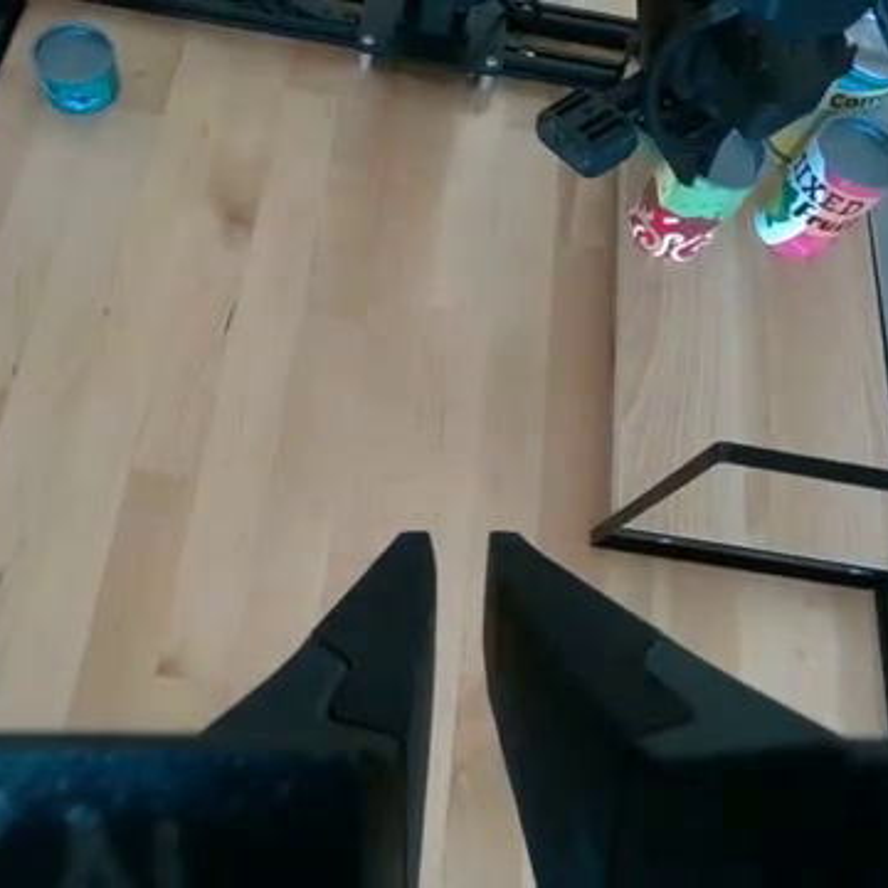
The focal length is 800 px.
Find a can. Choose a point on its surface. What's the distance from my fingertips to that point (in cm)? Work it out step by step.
Where the fingertips would meet: at (443, 573), depth: about 10.9 cm
Can: at (852, 164), depth: about 54.1 cm
Forward = object depth - fingertip depth = 54.1 - 10.9 = 43.2 cm
Right of the fingertips: about 32.2 cm
Down from the fingertips: about -20.5 cm
Straight-line distance = sqrt(forward^2 + right^2 + down^2) = sqrt(43.2^2 + 32.2^2 + (-20.5)^2) = 57.6 cm
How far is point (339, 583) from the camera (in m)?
0.529
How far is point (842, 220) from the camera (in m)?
0.565
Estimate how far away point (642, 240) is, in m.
0.600
